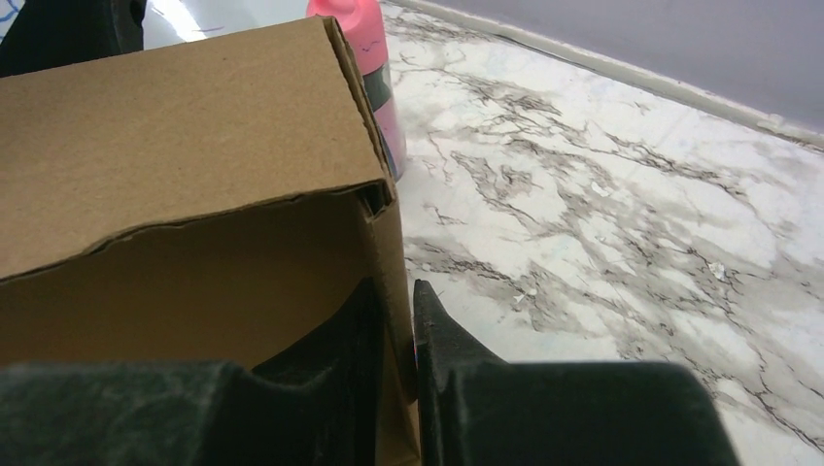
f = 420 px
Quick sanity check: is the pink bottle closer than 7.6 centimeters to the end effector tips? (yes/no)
No

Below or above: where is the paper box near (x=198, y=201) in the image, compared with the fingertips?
Above

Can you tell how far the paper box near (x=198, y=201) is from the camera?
About 7.9 centimeters

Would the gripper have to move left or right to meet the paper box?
Left

